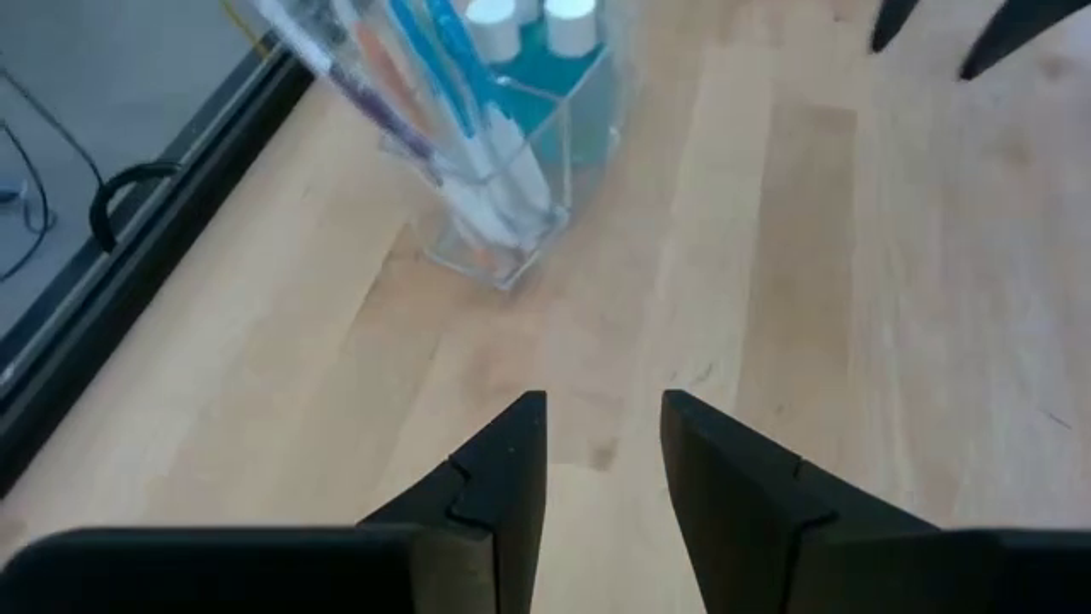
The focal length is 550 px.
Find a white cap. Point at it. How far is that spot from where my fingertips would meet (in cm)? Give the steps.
Where the fingertips would meet: at (601, 409), depth ≈ 11.0 cm
White cap: at (573, 36), depth ≈ 24.6 cm
Ahead = object depth − fingertip depth = 24.6 − 11.0 = 13.6 cm
Right of the fingertips ≈ 0.1 cm
Down from the fingertips ≈ -14.2 cm
Total distance = √(ahead² + right² + down²) = √(13.6² + 0.1² + (-14.2)²) = 19.7 cm
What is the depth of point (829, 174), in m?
0.308
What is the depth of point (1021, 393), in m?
0.241
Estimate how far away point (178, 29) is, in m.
1.908
